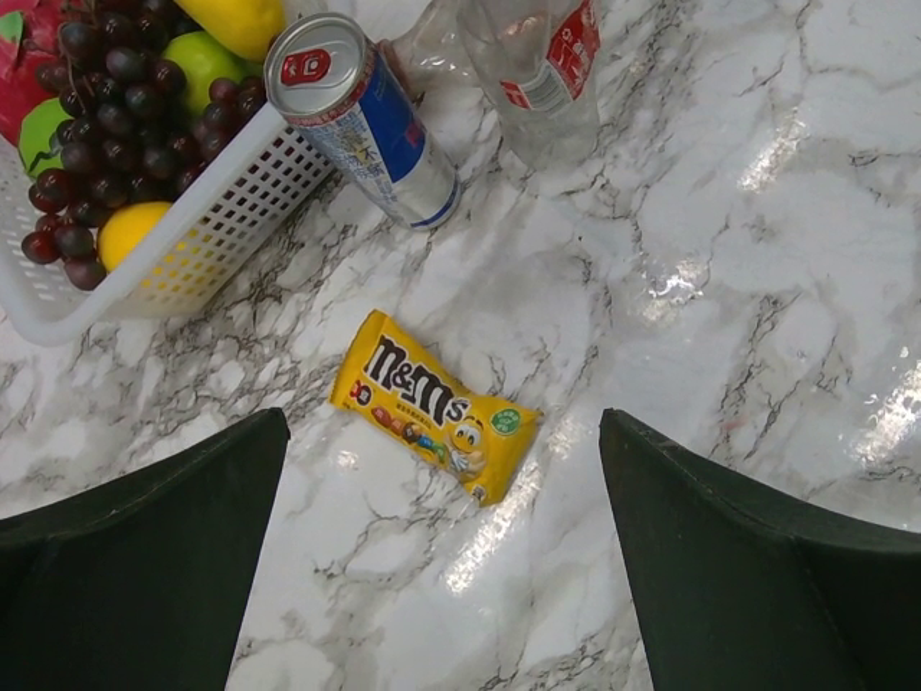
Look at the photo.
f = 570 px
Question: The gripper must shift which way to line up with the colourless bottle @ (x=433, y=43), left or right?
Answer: left

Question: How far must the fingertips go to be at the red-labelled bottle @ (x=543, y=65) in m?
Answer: 0.19

